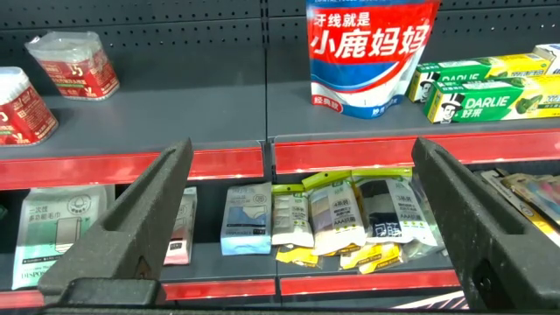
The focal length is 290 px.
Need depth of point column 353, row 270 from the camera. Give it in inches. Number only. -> 26.2
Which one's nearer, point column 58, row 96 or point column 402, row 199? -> point column 58, row 96
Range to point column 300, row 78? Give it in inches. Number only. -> 19.0
